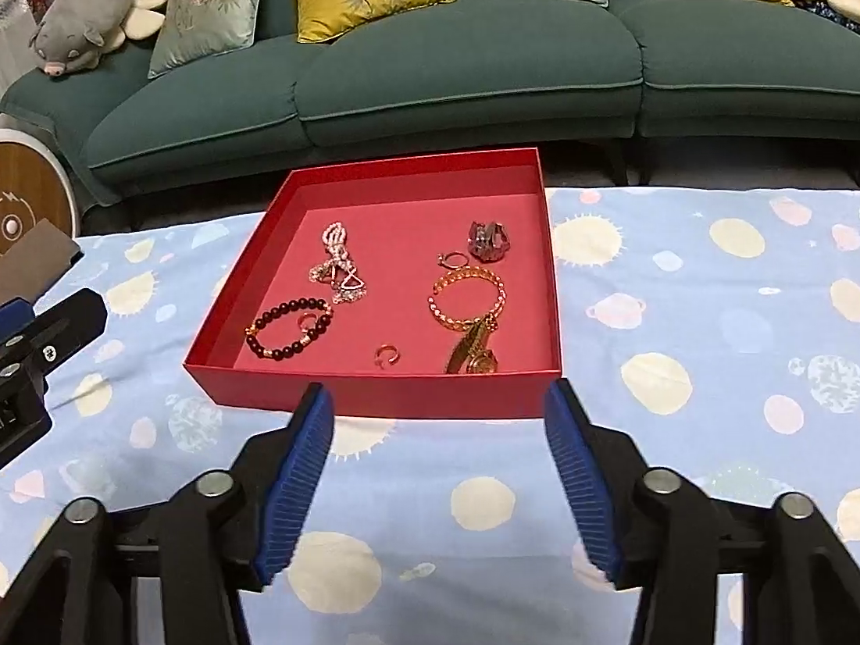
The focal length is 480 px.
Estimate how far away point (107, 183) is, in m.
1.13
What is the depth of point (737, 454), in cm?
22.3
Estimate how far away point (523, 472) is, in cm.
24.8
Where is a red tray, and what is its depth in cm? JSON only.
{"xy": [407, 212], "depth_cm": 45.3}
